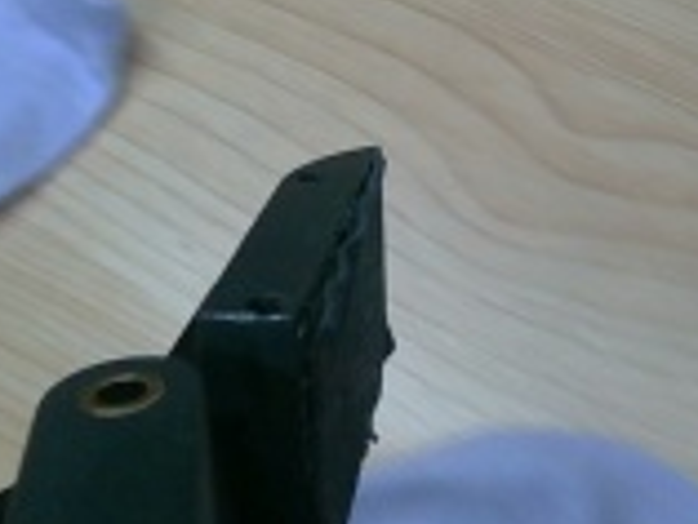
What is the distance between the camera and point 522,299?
0.177 metres

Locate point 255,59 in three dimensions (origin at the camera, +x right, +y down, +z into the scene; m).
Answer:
(-0.020, -0.046, 0.220)

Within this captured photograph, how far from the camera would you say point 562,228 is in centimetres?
18.2

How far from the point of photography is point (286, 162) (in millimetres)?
205

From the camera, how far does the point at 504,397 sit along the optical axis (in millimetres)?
170

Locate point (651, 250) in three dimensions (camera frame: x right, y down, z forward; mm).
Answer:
(56, -2, 175)

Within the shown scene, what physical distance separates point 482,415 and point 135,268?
0.251ft

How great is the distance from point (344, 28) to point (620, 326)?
0.094 meters

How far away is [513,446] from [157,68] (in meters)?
0.120

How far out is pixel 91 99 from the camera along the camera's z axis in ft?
0.728

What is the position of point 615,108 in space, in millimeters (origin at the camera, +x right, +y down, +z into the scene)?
(55, -31, 191)

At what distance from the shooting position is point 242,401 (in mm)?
76

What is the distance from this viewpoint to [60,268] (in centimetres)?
20.6

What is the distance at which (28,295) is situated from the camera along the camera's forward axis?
20.5 centimetres

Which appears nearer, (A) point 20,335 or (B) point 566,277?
(B) point 566,277

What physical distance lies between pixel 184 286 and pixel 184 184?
0.078 feet

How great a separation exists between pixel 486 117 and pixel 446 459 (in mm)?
71

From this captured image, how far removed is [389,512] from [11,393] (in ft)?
0.258

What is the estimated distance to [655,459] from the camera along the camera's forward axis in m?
0.158
